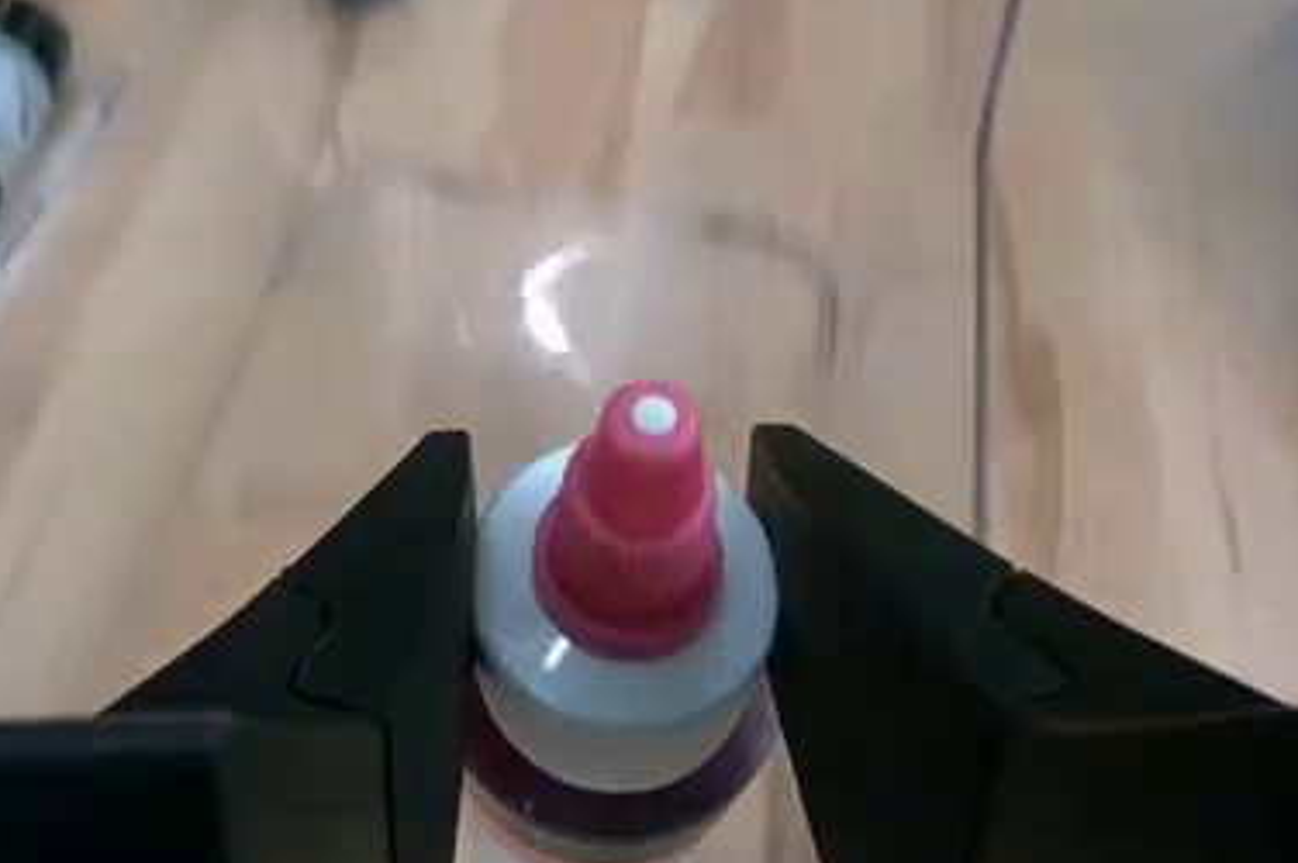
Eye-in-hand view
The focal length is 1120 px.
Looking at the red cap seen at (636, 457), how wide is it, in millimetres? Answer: The breadth of the red cap seen at (636, 457) is about 13mm.
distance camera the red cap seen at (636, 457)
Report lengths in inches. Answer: From where the picture was taken, the red cap seen at (636, 457) is about 3.0in away.
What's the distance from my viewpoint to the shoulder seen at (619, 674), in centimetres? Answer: The distance from the camera to the shoulder seen at (619, 674) is 8.4cm.
